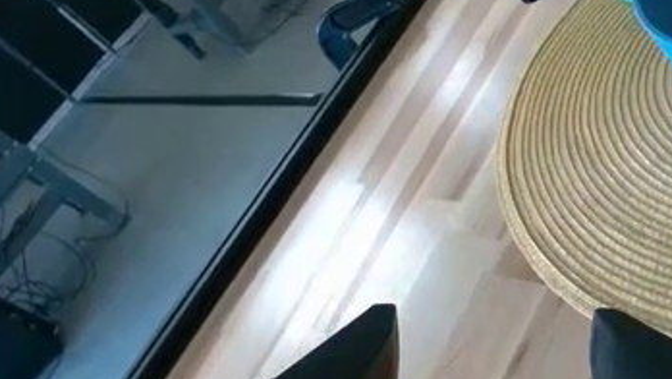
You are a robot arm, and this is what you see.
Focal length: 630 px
Q1. distance camera pixel (232, 358)
Report lengths in cm.
A1. ~45 centimeters

Q2. Guess how far pixel (603, 198) is from the lens. Report lengths in cm.
A2. ~32 centimeters

Q3. Determine whether pixel (8, 66) is positioned farther from the camera than pixel (377, 343). (Y/N)
A3. Y

